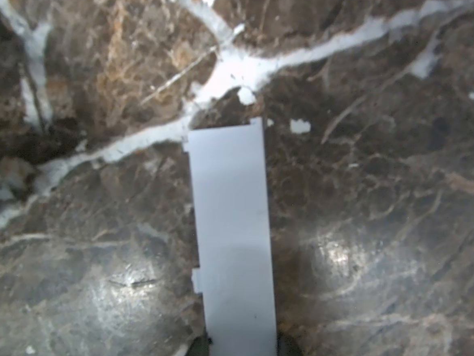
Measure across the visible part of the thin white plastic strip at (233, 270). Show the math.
Actual size ~ 2.6 cm
Edge pixels: (196, 273), (272, 268)
Apparent size = sqrt((272 - 196)**2 + (273 - 268)**2) = 76 px
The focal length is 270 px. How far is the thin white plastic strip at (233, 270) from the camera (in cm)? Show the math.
Depth = focal length * actual size / apparent size = 270 * 2.6 / 76 = 9.2 cm
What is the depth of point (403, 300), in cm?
9.4
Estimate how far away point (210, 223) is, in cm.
9.3
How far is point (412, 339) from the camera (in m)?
0.095
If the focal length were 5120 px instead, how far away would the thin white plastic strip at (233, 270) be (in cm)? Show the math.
Depth = focal length * actual size / apparent size = 5120 * 2.6 / 76 = 175.2 cm
